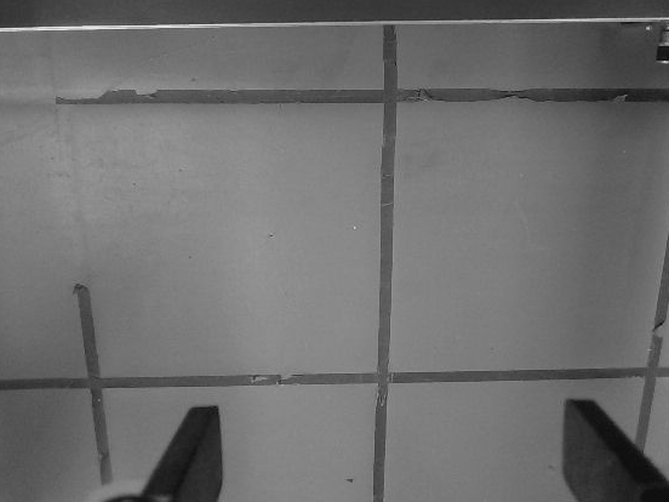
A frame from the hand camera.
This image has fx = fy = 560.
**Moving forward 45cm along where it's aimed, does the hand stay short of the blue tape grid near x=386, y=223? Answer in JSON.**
{"estimate": false}

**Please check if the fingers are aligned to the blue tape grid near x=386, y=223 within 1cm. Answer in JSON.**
{"estimate": false}

